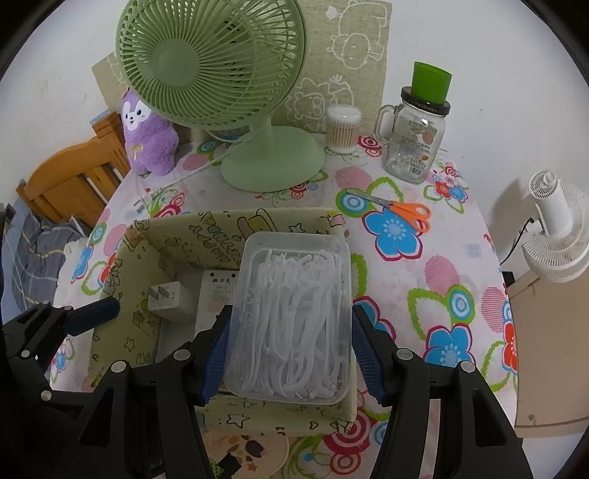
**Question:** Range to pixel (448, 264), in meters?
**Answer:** 0.24

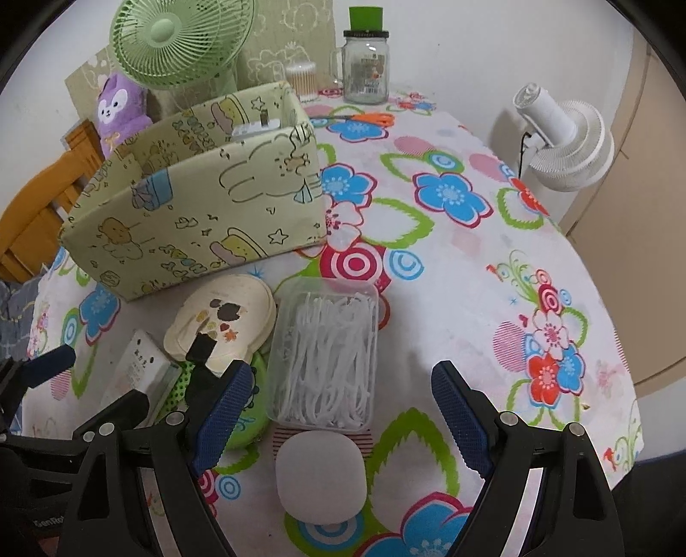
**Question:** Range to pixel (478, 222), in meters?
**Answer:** 0.21

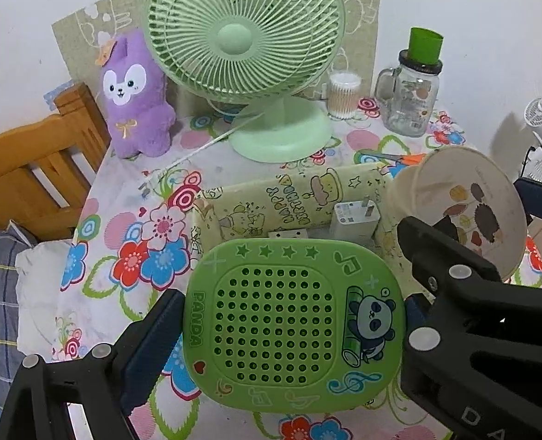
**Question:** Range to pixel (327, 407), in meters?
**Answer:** 0.09

